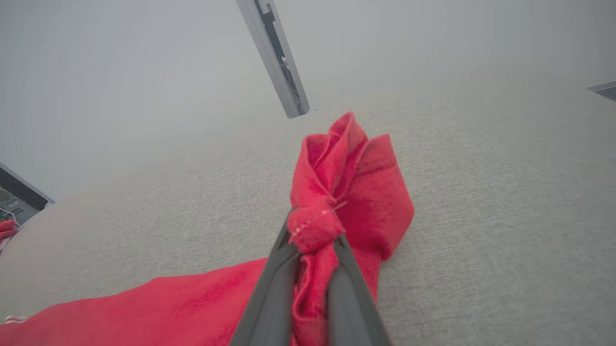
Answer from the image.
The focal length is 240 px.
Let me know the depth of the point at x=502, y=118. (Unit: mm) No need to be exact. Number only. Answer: 226
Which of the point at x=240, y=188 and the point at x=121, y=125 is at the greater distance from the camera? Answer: point at x=121, y=125
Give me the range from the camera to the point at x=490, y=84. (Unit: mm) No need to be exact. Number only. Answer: 272
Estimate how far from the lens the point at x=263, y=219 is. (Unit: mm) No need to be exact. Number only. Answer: 220
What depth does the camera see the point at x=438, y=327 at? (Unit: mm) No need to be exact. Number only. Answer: 128
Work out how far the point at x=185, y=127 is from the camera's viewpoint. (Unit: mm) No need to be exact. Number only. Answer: 675
